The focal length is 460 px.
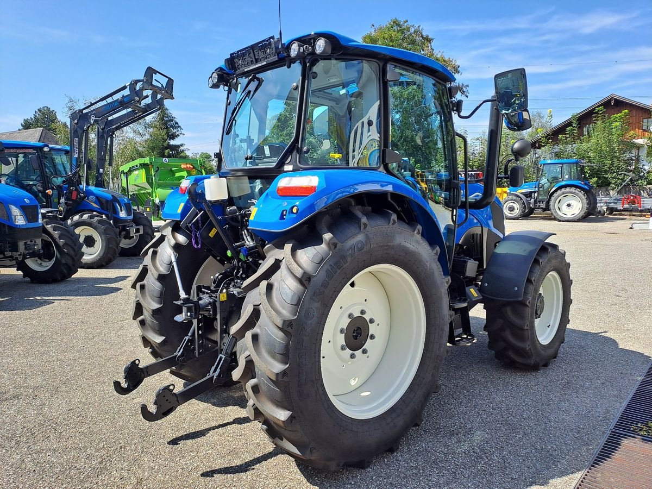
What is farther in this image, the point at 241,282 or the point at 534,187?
the point at 534,187

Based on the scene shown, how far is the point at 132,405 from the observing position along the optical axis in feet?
10.5

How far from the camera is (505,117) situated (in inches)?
130

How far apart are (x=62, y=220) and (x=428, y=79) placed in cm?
887

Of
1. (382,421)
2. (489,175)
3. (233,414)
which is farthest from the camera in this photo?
(489,175)

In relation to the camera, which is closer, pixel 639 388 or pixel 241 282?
pixel 241 282

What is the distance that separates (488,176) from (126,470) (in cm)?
312

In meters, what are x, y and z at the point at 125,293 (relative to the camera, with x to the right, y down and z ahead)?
(-2.98, 0.72, 6.82)

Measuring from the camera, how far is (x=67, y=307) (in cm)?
598

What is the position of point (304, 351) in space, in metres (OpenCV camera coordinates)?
(-0.10, 0.50, 2.14)

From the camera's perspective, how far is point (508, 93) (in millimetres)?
3191

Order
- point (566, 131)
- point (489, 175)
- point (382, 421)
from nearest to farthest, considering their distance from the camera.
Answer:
1. point (382, 421)
2. point (489, 175)
3. point (566, 131)

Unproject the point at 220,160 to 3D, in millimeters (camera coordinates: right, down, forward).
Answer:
(-797, -636, 3480)

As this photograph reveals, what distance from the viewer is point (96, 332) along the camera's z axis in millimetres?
4875

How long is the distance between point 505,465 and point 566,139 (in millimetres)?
27764

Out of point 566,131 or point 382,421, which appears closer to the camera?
point 382,421

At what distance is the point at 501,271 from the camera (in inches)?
143

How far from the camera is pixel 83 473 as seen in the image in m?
2.41

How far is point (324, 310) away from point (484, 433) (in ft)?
4.53

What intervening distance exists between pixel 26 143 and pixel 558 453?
34.0ft

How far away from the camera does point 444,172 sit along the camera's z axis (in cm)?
357

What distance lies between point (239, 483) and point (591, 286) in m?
6.48

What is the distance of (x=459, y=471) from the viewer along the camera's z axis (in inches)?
94.7
